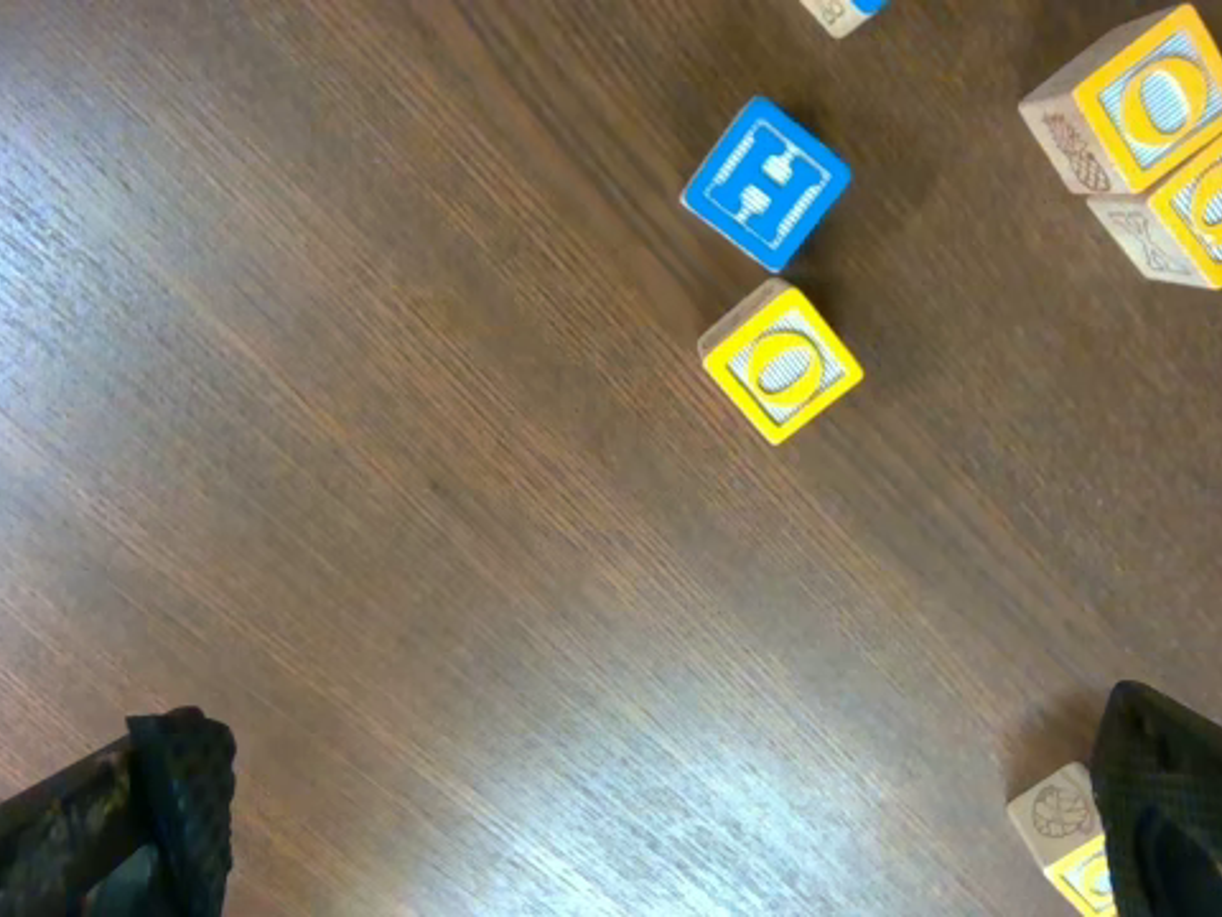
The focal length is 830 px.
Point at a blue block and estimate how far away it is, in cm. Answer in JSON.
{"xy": [770, 182], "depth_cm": 19.6}
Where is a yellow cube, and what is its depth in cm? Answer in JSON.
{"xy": [780, 365], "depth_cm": 21.0}
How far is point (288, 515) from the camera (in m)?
0.26
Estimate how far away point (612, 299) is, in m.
0.24
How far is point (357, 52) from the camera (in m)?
0.22
